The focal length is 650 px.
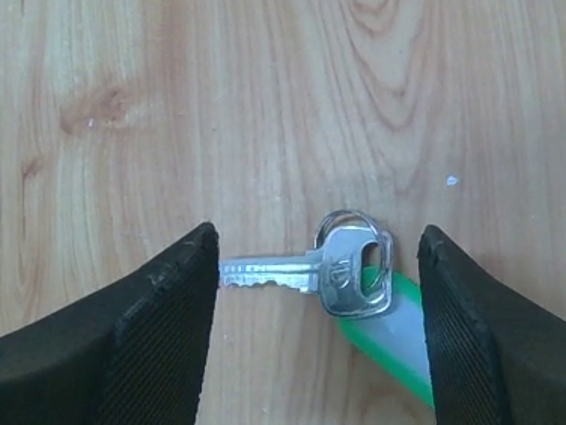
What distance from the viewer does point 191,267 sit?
12.0 centimetres

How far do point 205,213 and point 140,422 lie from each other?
0.351ft

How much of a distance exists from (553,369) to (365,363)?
0.110m

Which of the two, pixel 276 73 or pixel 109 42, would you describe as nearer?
pixel 276 73

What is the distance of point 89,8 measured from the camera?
0.223 metres

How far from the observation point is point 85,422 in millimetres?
76

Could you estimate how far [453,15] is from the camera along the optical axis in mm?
175

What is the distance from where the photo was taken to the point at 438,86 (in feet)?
0.572

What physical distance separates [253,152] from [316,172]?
0.021m

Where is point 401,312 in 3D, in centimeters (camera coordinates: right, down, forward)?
(3.1, 2.5, 16.8)

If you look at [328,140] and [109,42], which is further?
[109,42]

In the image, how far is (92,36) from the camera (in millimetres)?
221

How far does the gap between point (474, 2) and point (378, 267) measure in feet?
0.257

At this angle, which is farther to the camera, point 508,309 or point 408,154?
point 408,154

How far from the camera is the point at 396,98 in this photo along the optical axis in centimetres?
17.9

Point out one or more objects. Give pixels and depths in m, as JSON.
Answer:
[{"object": "green key", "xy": [343, 269], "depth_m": 0.174}, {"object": "green tag", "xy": [396, 341], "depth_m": 0.167}]

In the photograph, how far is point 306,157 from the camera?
187 millimetres

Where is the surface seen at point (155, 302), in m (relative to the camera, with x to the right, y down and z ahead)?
(-0.019, 0.013, 0.101)
